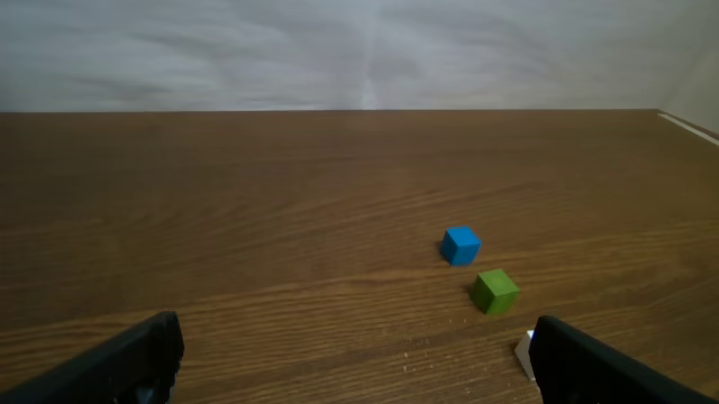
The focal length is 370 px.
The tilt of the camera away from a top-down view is 54 deg.
